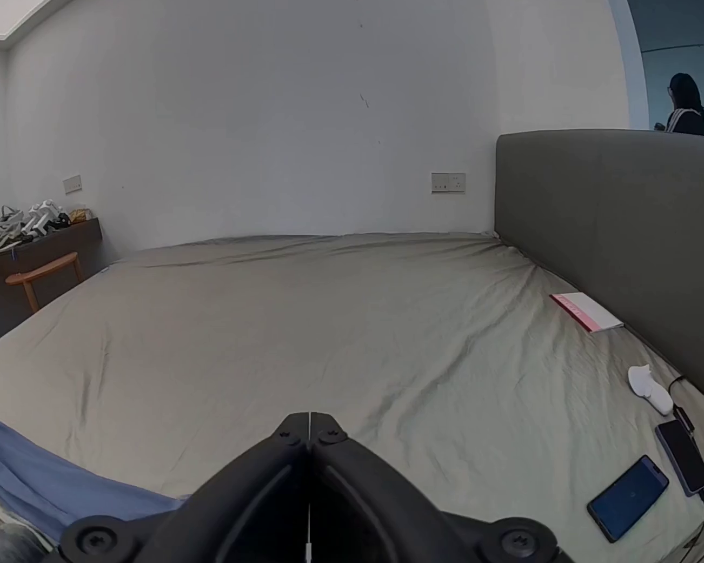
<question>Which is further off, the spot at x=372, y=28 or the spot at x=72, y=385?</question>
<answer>The spot at x=372, y=28.</answer>
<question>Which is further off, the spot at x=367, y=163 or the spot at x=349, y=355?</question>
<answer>The spot at x=367, y=163.</answer>
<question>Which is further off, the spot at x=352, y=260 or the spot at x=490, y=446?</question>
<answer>The spot at x=352, y=260.</answer>
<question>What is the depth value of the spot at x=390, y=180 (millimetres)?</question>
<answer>1394 mm.</answer>
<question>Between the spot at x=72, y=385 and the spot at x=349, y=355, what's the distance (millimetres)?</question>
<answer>620 mm.</answer>
